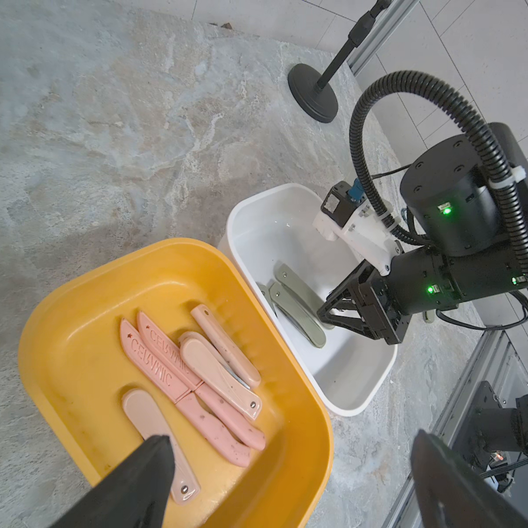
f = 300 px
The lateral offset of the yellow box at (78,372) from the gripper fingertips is 17.0cm to the left.
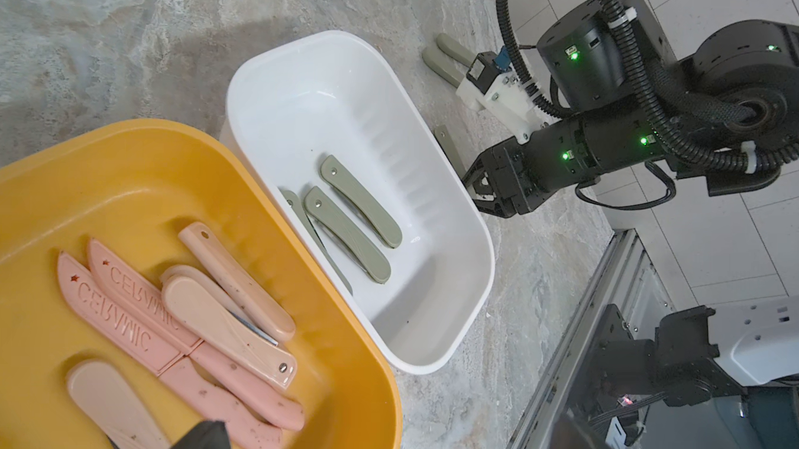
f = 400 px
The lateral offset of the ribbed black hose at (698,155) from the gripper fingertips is 20.3cm to the right.
